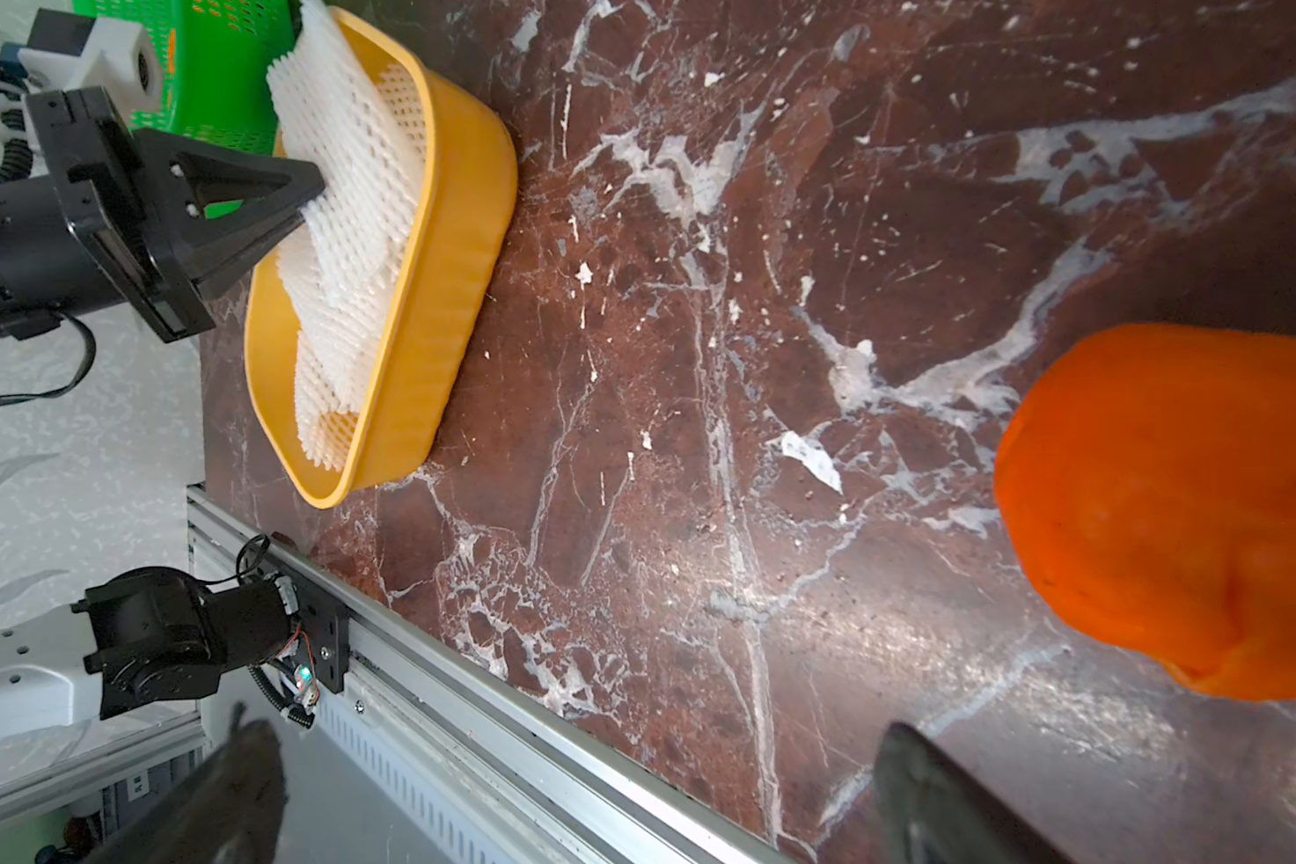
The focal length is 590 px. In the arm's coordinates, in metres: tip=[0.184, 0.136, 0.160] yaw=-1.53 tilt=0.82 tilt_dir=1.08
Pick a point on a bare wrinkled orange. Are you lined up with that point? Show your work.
Bare wrinkled orange: pixel (1216, 467)
Where the gripper would land if lowered straight down: (877, 534)
Error right in the image ≈ 0.075 m
Error up in the image ≈ 0.040 m
Image right, in the arm's axes = (cos(yaw), sin(yaw)) = (cos(-1.53), sin(-1.53)) = (0.041, -0.999)
Image up, in the arm's axes = (-sin(yaw), cos(yaw)) = (0.999, 0.041)
Move = error right × image right + error up × image up = 0.075 × (0.041, -0.999) + 0.040 × (0.999, 0.041) = (0.043, -0.073) m
Target = tip + move = (0.184, 0.136) + (0.043, -0.073) = (0.227, 0.063) m
Distance to move = √(0.043² + (-0.073)²) = 0.085 m
Lined up (within 0.02 m)? 0.085 ≥ 0.02, so no
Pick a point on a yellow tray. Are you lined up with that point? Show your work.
Yellow tray: pixel (464, 211)
Where the gripper would land if lowered straight down: (877, 534)
Error right in the image ≈ -0.174 m
Error up in the image ≈ 0.121 m
Image right, in the arm's axes = (cos(yaw), sin(yaw)) = (cos(-1.53), sin(-1.53)) = (0.041, -0.999)
Image up, in the arm's axes = (-sin(yaw), cos(yaw)) = (0.999, 0.041)
Move = error right × image right + error up × image up = -0.174 × (0.041, -0.999) + 0.121 × (0.999, 0.041) = (0.114, 0.179) m
Target = tip + move = (0.184, 0.136) + (0.114, 0.179) = (0.298, 0.315) m
Distance to move = √(0.114² + 0.179²) = 0.212 m
Lined up (within 0.02 m)? 0.212 ≥ 0.02, so no
